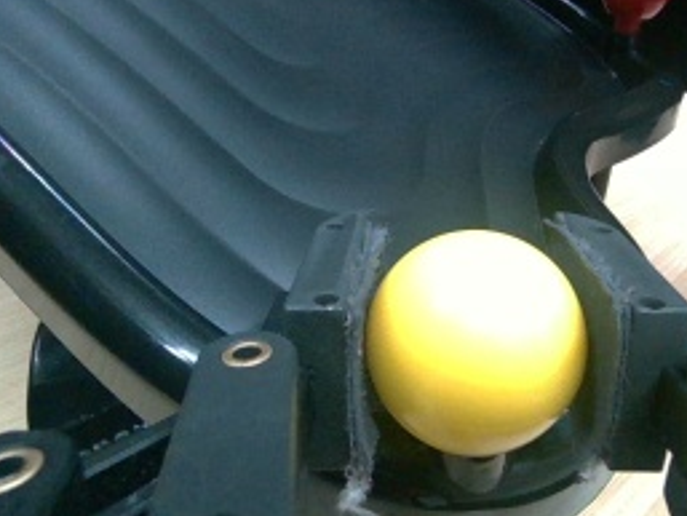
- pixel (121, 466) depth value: 7.1 cm.
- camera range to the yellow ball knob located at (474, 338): 7.8 cm.
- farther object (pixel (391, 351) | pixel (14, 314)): Pixel (14, 314).
